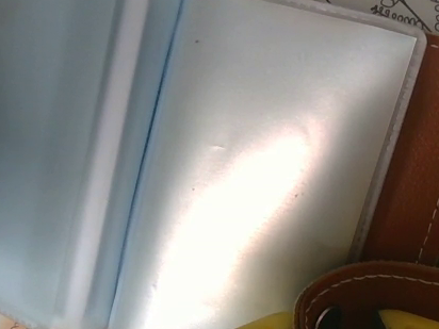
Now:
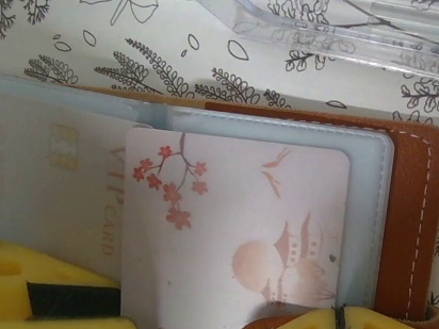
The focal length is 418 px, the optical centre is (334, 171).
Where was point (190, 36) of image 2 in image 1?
out of view
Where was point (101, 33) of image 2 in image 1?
out of view
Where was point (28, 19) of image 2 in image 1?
out of view
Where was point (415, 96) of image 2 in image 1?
out of view
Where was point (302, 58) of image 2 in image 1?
out of view
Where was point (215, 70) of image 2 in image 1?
out of view
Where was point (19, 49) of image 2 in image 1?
out of view
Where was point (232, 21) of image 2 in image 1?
out of view
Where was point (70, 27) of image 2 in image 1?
out of view
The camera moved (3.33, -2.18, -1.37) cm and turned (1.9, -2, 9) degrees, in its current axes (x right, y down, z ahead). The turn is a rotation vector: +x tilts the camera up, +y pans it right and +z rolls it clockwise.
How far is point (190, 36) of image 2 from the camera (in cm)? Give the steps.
Same point in image 1: out of view, so can't triangulate
Depth ≈ 10.8 cm
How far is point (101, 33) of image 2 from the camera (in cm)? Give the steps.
Same point in image 1: out of view, so can't triangulate
Depth ≈ 11.6 cm
